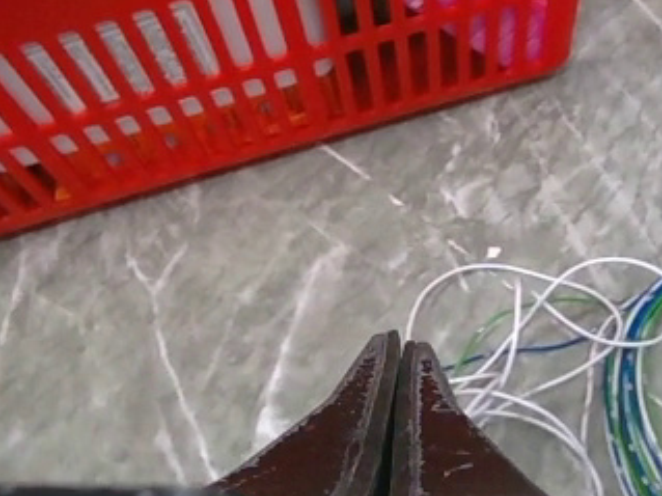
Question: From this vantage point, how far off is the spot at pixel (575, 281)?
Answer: 33.7 centimeters

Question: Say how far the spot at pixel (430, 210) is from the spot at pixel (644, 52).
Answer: 14.7 centimeters

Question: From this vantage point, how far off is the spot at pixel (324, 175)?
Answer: 40.6 centimeters

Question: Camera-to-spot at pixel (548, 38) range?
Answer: 38.1 centimeters

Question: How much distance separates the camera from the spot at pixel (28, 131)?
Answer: 36.3 centimeters

